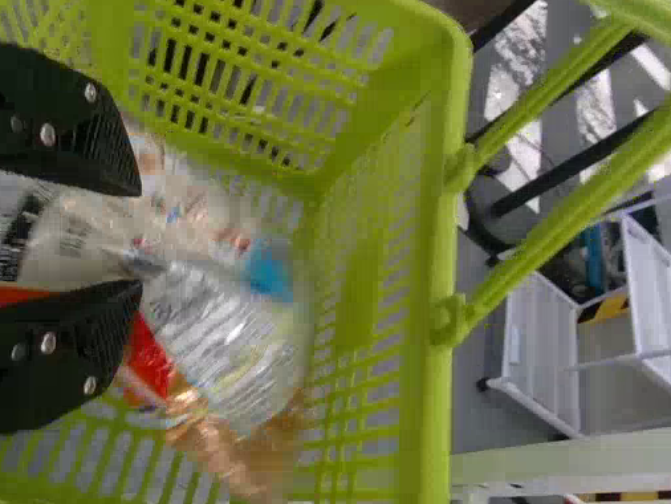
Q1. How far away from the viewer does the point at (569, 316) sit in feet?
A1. 6.4

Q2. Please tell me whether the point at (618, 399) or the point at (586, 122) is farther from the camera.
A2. point at (586, 122)

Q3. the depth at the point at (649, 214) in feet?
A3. 6.8

